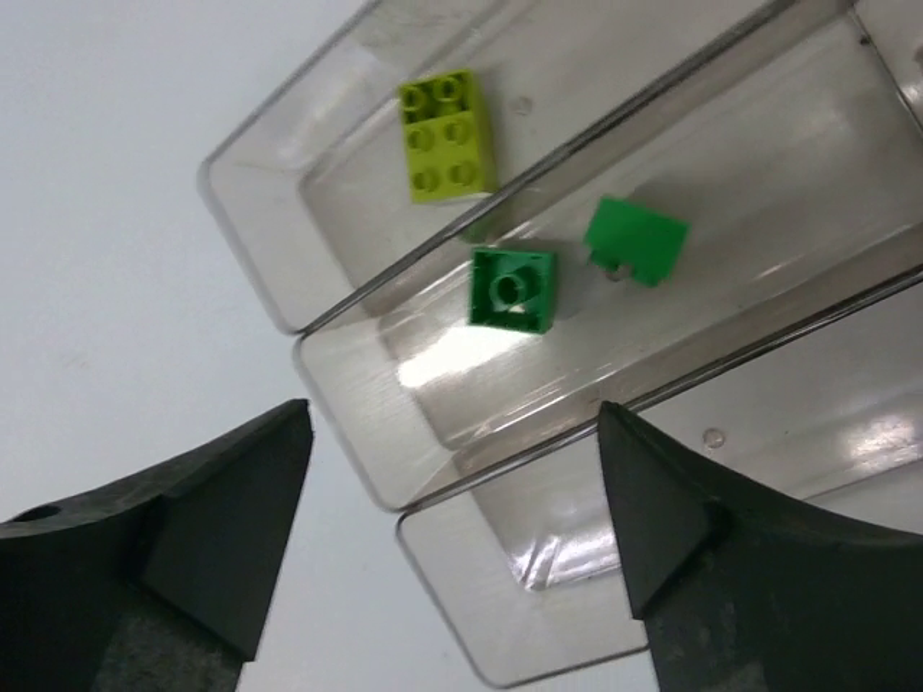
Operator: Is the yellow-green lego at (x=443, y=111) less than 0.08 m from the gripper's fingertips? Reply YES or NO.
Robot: NO.
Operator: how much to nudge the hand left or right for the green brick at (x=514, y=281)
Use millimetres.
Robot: 21 mm right.
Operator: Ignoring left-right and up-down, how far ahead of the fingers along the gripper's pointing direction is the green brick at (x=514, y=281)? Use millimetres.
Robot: 85 mm.
